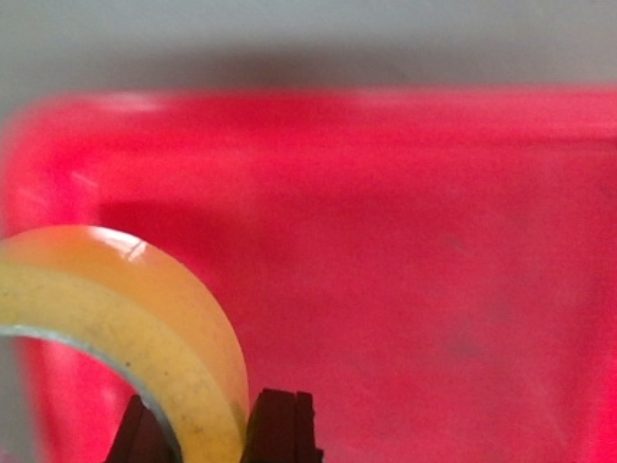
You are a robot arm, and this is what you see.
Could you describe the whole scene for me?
A roll of yellowish tape is held between the dark tips of a gripper at the lower left. Behind it is a bright red tray or bin with a rounded corner, resting on a grey surface. The rest of the tray that can be seen looks empty.
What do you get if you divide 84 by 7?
12
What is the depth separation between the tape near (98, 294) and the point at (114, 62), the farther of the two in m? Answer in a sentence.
The point at (114, 62) is more remote from the camera than the tape near (98, 294) by 0.08 m.
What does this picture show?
It shows a gripper holding a roll of yellowish tape over a red plastic tray on a grey surface.
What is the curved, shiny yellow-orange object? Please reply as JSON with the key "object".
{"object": "roll of tape"}
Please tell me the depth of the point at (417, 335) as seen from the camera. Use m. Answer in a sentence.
Measured from the camera, the point at (417, 335) is 0.24 m away.
